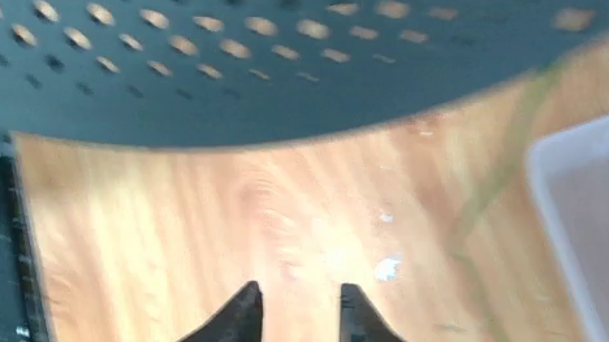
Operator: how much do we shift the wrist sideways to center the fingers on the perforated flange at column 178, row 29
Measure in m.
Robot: left: 0.012
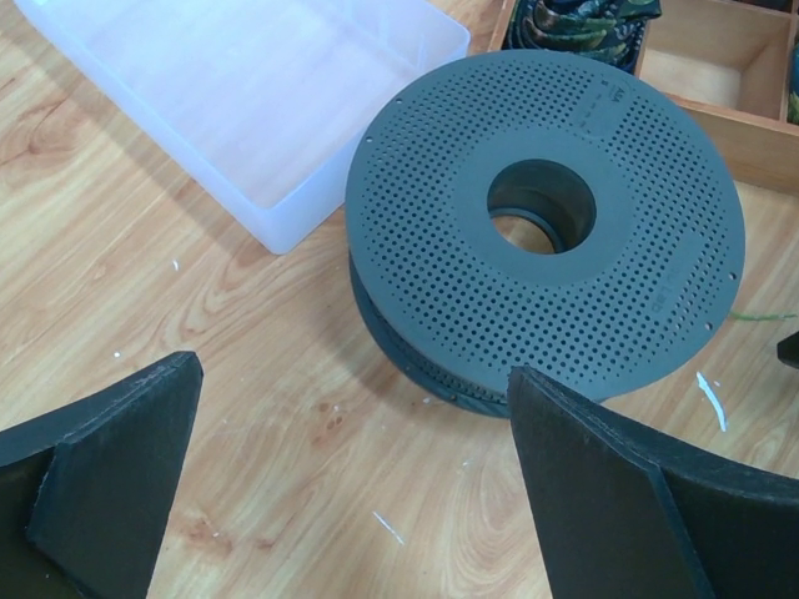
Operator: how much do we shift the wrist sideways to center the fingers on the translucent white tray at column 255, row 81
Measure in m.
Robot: left: 0.076
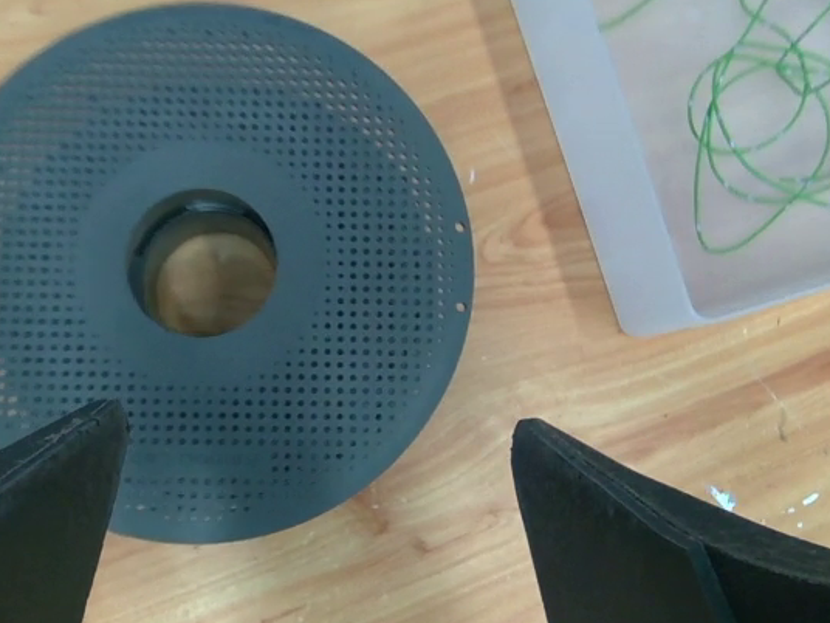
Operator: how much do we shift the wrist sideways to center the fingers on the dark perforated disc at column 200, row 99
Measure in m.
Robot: left: 0.046
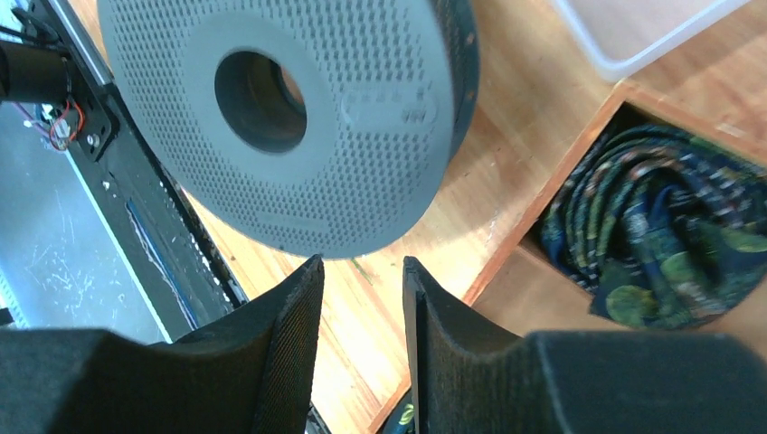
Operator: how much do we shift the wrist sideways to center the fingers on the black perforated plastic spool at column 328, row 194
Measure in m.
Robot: left: 0.022
